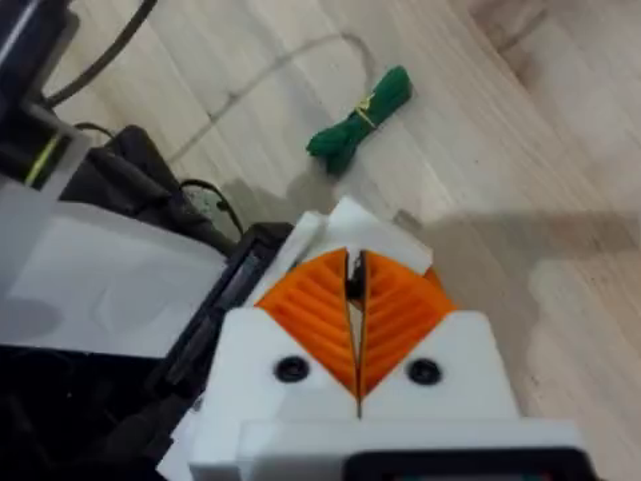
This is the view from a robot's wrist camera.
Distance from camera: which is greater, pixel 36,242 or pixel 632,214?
pixel 632,214
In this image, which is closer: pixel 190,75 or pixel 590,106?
pixel 590,106
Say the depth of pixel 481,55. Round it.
about 0.38 m
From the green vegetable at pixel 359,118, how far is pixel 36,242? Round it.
about 0.27 m
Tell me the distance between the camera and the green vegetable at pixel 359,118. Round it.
about 0.39 m
